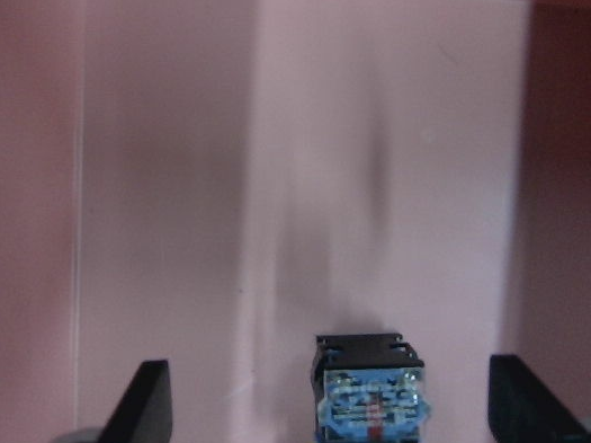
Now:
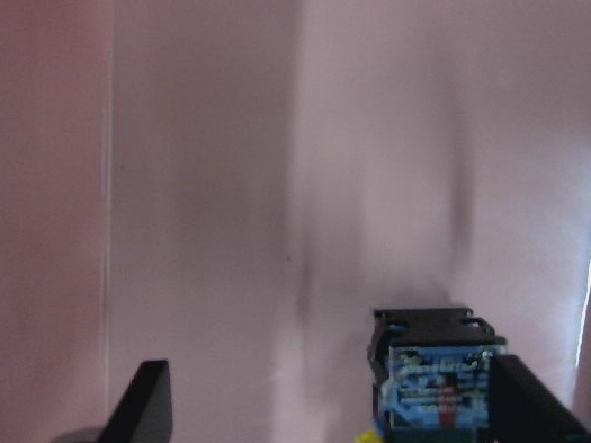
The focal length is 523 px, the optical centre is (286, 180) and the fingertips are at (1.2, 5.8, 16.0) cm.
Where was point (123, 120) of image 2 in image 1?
[92, 170]
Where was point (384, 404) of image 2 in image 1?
[320, 420]
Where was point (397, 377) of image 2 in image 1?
[331, 396]
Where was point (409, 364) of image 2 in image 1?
[340, 385]
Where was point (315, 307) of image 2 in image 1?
[265, 334]
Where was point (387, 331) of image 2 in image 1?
[325, 356]
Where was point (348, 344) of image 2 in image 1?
[294, 367]
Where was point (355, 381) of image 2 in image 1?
[300, 400]
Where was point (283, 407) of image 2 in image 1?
[237, 426]
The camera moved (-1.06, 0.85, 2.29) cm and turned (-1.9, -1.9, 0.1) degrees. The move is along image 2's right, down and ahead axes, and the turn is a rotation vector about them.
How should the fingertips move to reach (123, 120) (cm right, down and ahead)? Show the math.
Same point in image 1: (92, 170)
Lens distortion: small
Without the rotation = (92, 170) rotated by (1.9, 1.9, -0.1) degrees = (111, 153)
Parallax in y = 153 - 120 = 33 px
Pixels from centre = 153 - 180 = -27 px
Depth = (focal length * move down - pixels from centre * move ahead) / parallax = (523 * 0.85 - (-27) * 2.29) / 33 = (444.55 - (-61.83)) / 33 = 506.38 / 33 = 15.3 cm
Right of the camera = (x - centre x) * depth / focal length = (123 - 286) * 15.3 / 523 = -4.8 cm
Down from the camera = (y - centre y) * depth / focal length = (120 - 180) * 15.3 / 523 = -1.8 cm
From the fingertips = (right, down, depth) - fingertips = (-4.8, -1.8, 15.3) - (1.2, 5.8, 16.0) = (-6.0, -7.6, -0.7) cm
If I closed now, would that point be between the fingertips? no
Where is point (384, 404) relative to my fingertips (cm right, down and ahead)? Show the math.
Same point in image 1: (320, 420)
Lens distortion: small
Without the rotation = (320, 420) rotated by (1.9, 1.9, -0.1) degrees = (337, 400)
Parallax in x = 337 - 384 = -47 px
Pixels from centre = 337 - 286 = 51 px
Depth = (focal length * move right - pixels from centre * move ahead) / parallax = (523 * (-1.06) - 51 * 2.29) / (-47) = (-554.38 - 116.79) / (-47) = -671.17 / (-47) = 14.3 cm
Right of the camera = (x - centre x) * depth / focal length = (384 - 286) * 14.3 / 523 = 2.7 cm
Down from the camera = (y - centre y) * depth / focal length = (404 - 180) * 14.3 / 523 = 6.1 cm
From the fingertips = (right, down, depth) - fingertips = (2.7, 6.1, 14.3) - (1.2, 5.8, 16.0) = (1.5, 0.3, -1.7) cm
If I closed now, would that point be between the fingertips? yes
